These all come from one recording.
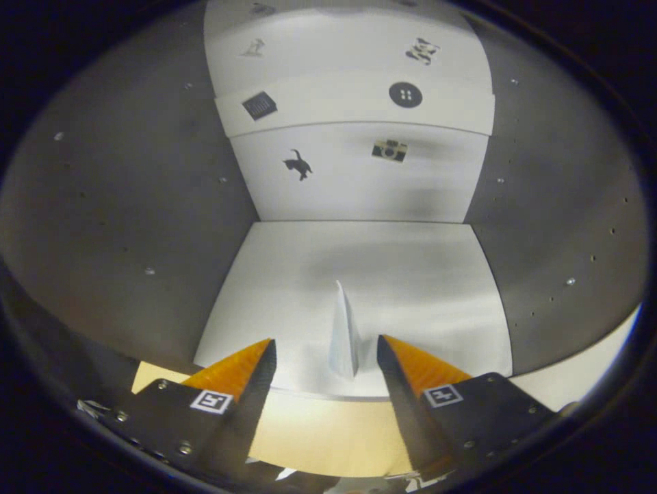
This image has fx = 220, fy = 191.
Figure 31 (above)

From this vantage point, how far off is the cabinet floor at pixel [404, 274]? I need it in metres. 0.242
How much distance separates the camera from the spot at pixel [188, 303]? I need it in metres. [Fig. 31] 0.198
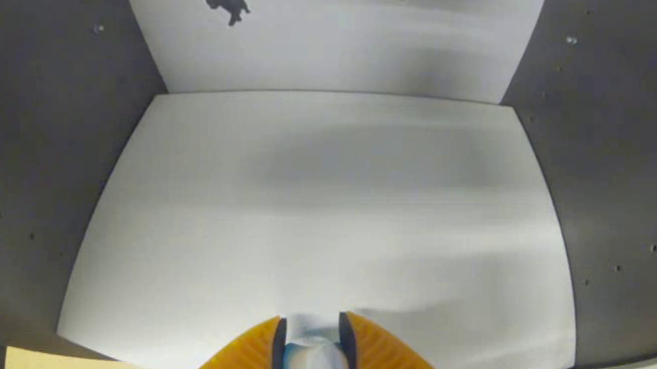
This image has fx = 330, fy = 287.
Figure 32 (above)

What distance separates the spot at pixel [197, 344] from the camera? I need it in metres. 0.145
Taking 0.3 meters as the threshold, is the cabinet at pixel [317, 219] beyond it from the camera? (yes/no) No
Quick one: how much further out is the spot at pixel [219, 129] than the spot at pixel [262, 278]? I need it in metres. 0.069
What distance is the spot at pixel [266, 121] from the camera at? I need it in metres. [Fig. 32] 0.243
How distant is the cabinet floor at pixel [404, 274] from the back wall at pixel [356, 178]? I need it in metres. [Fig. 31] 0.162
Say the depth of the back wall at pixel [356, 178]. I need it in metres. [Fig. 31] 0.298
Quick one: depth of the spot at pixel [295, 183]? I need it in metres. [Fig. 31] 0.312
